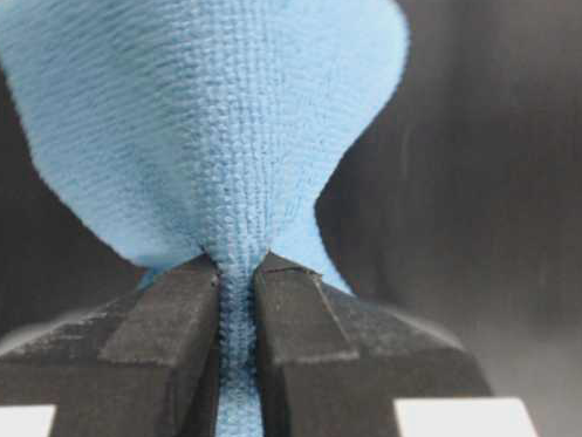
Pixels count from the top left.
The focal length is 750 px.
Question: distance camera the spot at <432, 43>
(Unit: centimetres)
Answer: 35.2 centimeters.

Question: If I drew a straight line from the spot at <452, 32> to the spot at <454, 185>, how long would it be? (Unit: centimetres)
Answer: 7.1 centimeters.

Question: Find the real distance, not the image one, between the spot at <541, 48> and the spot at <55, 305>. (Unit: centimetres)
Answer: 26.2 centimeters.

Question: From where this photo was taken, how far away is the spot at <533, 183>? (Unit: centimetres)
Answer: 35.9 centimeters.

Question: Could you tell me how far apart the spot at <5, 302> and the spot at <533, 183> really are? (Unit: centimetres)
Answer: 26.1 centimeters.

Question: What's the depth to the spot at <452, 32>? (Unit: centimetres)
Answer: 35.2 centimeters.

